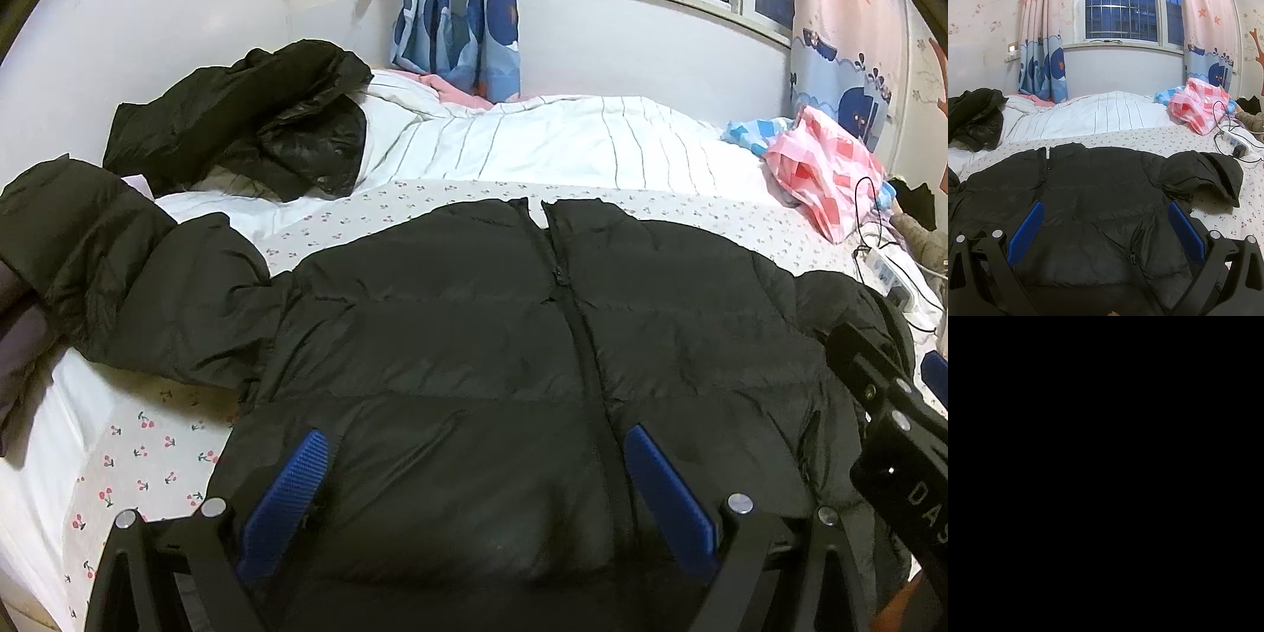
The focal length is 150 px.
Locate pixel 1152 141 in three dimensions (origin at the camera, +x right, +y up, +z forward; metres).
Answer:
(0.163, 0.060, 0.523)

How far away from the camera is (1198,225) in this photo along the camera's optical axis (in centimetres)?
7.1

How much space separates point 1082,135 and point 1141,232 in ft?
1.586

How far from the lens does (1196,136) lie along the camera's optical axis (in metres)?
0.553

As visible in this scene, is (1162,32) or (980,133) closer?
(980,133)

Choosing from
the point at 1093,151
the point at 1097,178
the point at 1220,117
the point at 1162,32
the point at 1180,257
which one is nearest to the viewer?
the point at 1180,257

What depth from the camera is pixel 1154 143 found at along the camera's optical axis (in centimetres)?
51.0

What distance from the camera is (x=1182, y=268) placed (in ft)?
0.443

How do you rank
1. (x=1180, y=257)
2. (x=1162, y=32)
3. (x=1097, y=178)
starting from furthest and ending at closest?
(x=1162, y=32) > (x=1097, y=178) > (x=1180, y=257)

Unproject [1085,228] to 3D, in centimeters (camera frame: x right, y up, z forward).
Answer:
(-2.9, -9.9, 19.7)

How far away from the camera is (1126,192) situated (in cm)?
27.2

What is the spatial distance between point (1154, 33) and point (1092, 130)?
3.431 feet

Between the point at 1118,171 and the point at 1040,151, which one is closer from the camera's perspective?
the point at 1118,171

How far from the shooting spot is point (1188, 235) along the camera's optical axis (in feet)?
0.235

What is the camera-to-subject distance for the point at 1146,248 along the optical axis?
167mm

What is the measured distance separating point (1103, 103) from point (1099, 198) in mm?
641

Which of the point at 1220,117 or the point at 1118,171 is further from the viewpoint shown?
the point at 1220,117

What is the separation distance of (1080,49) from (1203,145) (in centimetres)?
91.9

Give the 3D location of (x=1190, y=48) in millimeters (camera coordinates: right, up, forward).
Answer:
(593, 769, 742)

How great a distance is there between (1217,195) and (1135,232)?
0.239 metres

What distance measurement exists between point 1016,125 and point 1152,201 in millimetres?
715

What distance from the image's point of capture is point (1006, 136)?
0.608 metres

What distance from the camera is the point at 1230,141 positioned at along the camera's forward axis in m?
0.531
